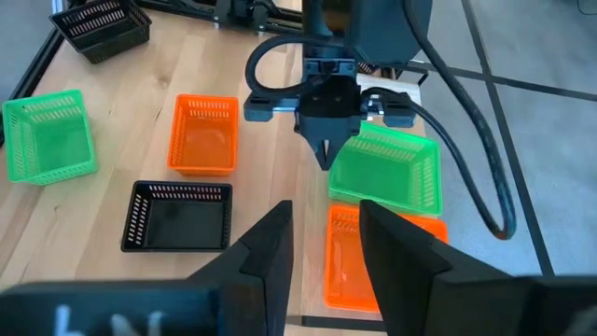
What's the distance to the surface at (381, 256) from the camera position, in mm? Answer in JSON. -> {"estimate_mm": 84}
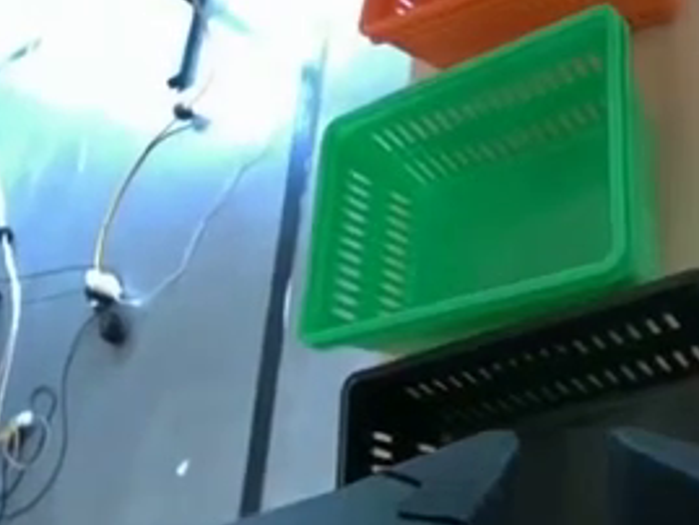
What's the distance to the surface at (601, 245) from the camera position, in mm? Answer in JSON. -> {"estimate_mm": 346}
